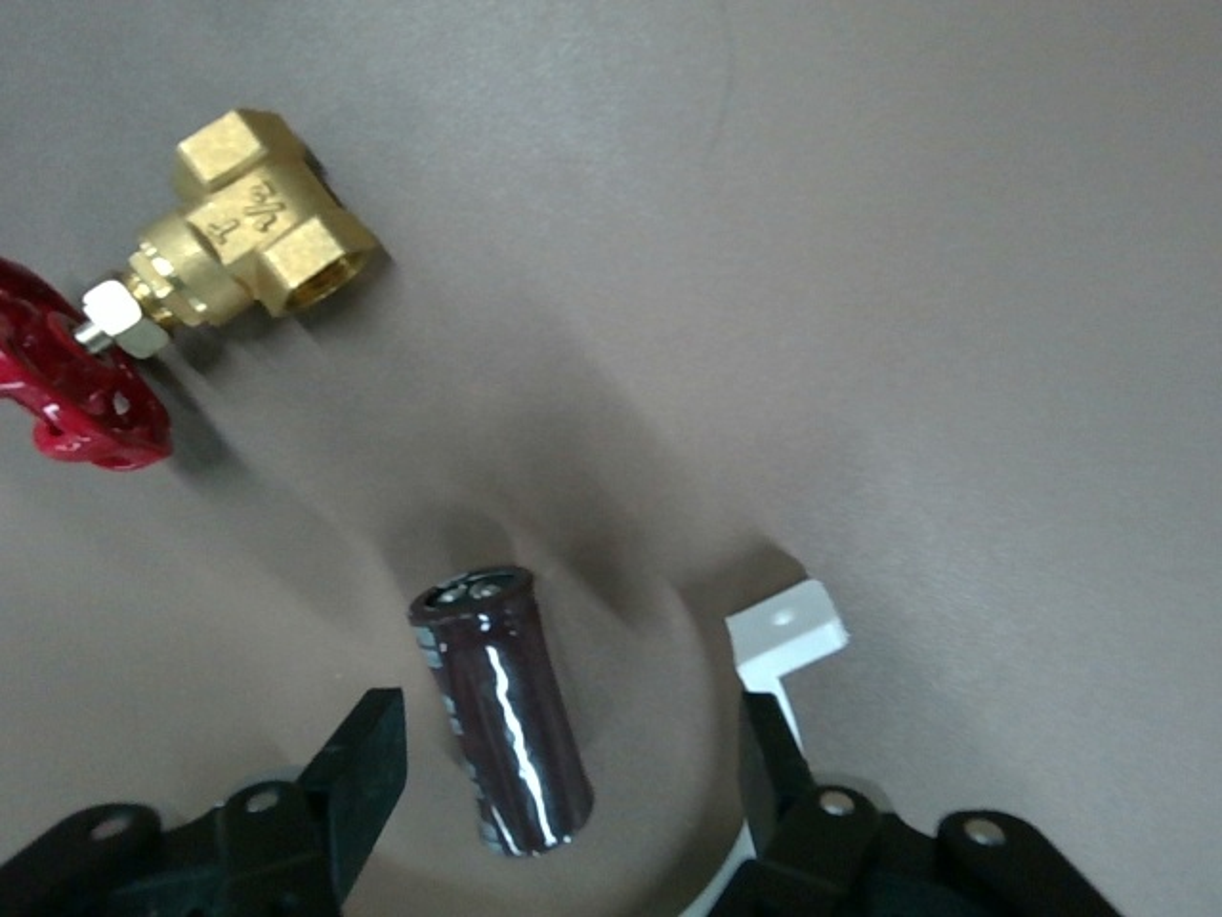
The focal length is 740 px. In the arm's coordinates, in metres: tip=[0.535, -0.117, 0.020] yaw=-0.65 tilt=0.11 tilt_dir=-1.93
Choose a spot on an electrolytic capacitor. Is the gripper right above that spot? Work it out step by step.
Electrolytic capacitor: at (501, 707)
Spot straight below the gripper: (571, 728)
Offset right in the picture ~ -0.015 m
Offset up in the picture ~ 0.011 m
Picture right, in the arm's axes = (cos(yaw), sin(yaw)) = (cos(-0.65), sin(-0.65)) = (0.796, -0.605)
Picture up, in the arm's axes = (-sin(yaw), cos(yaw)) = (0.605, 0.796)
Move = offset right * picture right + offset up * picture up = -0.015 * (0.796, -0.605) + 0.011 * (0.605, 0.796) = (-0.005, 0.018) m
Goal = tip + move = (0.535, -0.117) + (-0.005, 0.018) = (0.530, -0.099) m
Length of the move = sqrt((-0.005)**2 + 0.018**2) = 0.019 m
Lined up (within 0.02 m)? 0.019 < 0.02, so yes
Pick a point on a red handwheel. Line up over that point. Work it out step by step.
Red handwheel: at (77, 383)
Spot straight below the gripper: (571, 728)
Offset right in the picture ~ -0.091 m
Offset up in the picture ~ 0.083 m
Picture right, in the arm's axes = (cos(yaw), sin(yaw)) = (cos(-0.65), sin(-0.65)) = (0.796, -0.605)
Picture up, in the arm's axes = (-sin(yaw), cos(yaw)) = (0.605, 0.796)
Move = offset right * picture right + offset up * picture up = -0.091 * (0.796, -0.605) + 0.083 * (0.605, 0.796) = (-0.022, 0.121) m
Goal = tip + move = (0.535, -0.117) + (-0.022, 0.121) = (0.513, 0.004) m
Length of the move = sqrt((-0.022)**2 + 0.121**2) = 0.123 m
Lined up before moving (within 0.02 m)? 0.123 >= 0.02, so no
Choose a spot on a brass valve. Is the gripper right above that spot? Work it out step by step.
Brass valve: at (260, 220)
Spot straight below the gripper: (571, 728)
Offset right in the picture ~ -0.056 m
Offset up in the picture ~ 0.113 m
Picture right, in the arm's axes = (cos(yaw), sin(yaw)) = (cos(-0.65), sin(-0.65)) = (0.796, -0.605)
Picture up, in the arm's axes = (-sin(yaw), cos(yaw)) = (0.605, 0.796)
Move = offset right * picture right + offset up * picture up = -0.056 * (0.796, -0.605) + 0.113 * (0.605, 0.796) = (0.024, 0.124) m
Goal = tip + move = (0.535, -0.117) + (0.024, 0.124) = (0.559, 0.007) m
Length of the move = sqrt(0.024**2 + 0.124**2) = 0.126 m
Lined up (within 0.02 m)? 0.126 >= 0.02, so no
